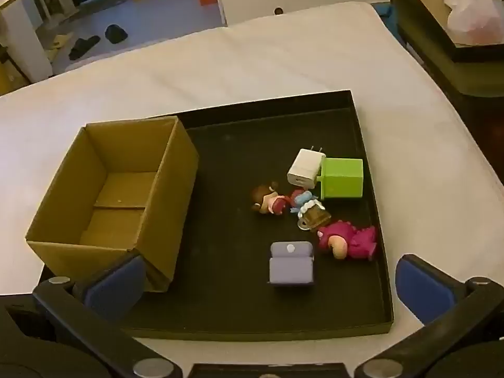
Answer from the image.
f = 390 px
In top-left-origin pixel coordinates, would checking whether the y of the pink-hooded figurine exceeds the y of the green block at (341, 179) return true? -> yes
Going from the bottom of the image toward the top, which do you get to later: the pink-hooded figurine or the green block at (341, 179)? -> the green block
